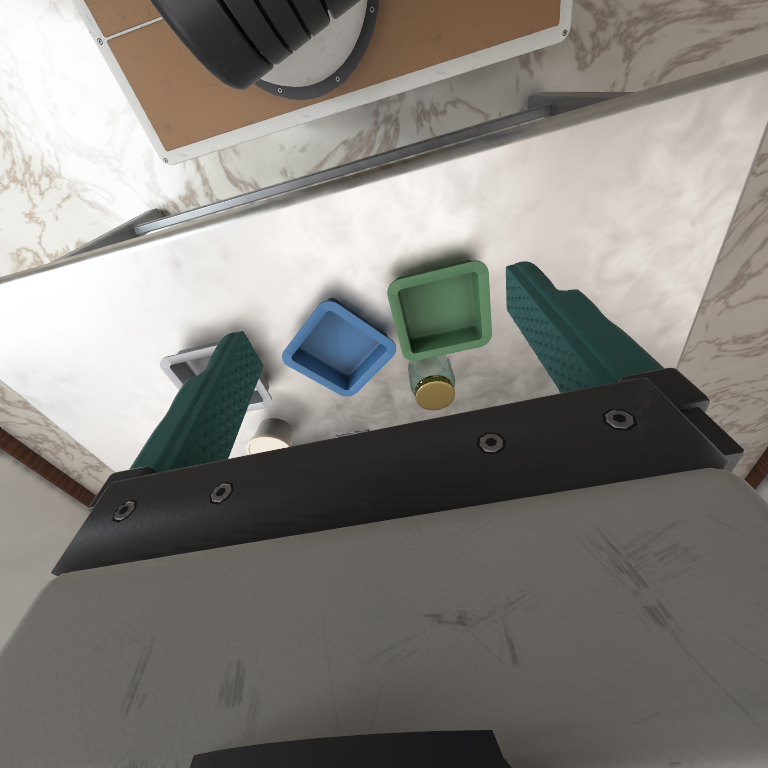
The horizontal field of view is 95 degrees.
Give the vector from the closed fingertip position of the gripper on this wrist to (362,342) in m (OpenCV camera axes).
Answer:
(-0.039, -0.056, 0.557)

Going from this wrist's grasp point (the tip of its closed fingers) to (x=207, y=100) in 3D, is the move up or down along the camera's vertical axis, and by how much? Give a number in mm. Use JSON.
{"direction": "up", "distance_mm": 314}

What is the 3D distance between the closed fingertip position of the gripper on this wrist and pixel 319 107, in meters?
0.426

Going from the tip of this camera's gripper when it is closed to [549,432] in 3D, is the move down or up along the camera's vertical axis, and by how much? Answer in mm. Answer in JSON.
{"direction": "down", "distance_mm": 36}

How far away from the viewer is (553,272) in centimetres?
62.6

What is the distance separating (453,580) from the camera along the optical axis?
4.4 cm

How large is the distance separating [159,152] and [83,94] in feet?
3.330

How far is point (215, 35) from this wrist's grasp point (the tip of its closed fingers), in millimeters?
227

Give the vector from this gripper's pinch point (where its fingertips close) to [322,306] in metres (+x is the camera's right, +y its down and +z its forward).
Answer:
(-0.102, -0.106, 0.452)

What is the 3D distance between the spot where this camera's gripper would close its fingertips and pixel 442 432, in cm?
9.5

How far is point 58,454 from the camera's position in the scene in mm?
2081

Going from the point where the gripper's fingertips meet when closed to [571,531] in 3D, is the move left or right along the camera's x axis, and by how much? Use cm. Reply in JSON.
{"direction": "right", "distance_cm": 2.9}

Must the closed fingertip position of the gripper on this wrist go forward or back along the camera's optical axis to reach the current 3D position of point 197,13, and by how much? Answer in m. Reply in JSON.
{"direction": "forward", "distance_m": 0.058}

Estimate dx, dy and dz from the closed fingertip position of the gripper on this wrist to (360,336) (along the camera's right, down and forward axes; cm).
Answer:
(-4.3, -6.7, 54.7)

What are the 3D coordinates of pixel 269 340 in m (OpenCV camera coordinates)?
(-0.230, -0.087, 0.701)

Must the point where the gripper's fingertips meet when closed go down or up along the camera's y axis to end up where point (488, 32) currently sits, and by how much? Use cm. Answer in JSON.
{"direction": "up", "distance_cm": 36.5}

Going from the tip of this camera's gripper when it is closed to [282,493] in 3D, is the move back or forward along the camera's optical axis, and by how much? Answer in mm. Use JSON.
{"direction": "back", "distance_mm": 88}

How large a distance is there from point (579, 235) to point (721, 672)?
685mm

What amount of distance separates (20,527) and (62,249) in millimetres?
1652

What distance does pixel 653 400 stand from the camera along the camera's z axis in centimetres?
5.8
